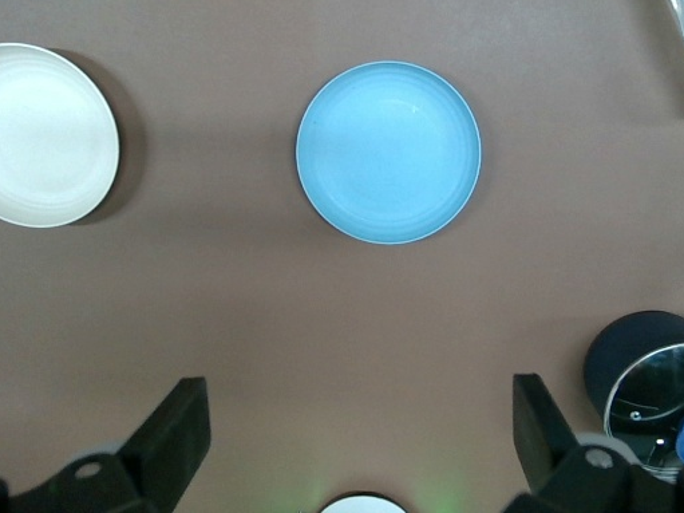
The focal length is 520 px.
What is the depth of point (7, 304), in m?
0.605
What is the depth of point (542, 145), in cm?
57.4
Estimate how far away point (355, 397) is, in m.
0.632
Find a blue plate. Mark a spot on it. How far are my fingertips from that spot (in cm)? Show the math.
Where the fingertips would meet: at (362, 382), depth ≈ 16.4 cm
Blue plate: at (388, 153), depth ≈ 56.9 cm
Ahead = object depth − fingertip depth = 56.9 − 16.4 = 40.5 cm
Right of the fingertips ≈ 0.2 cm
Down from the fingertips ≈ -10.4 cm
Distance = √(ahead² + right² + down²) = √(40.5² + 0.2² + (-10.4)²) = 41.8 cm
